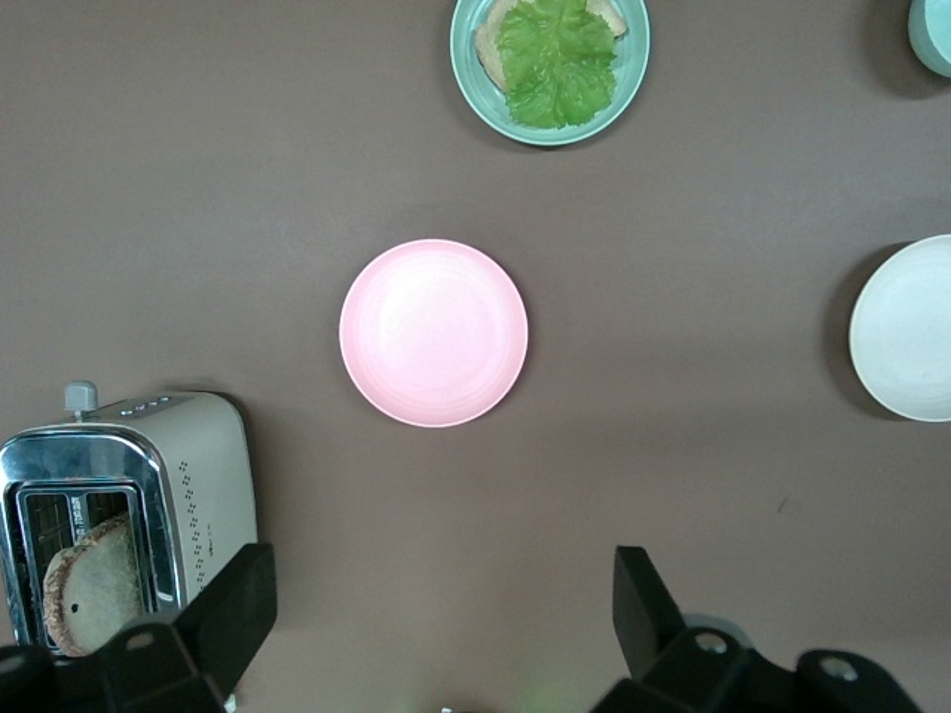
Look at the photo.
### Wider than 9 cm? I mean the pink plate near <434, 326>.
yes

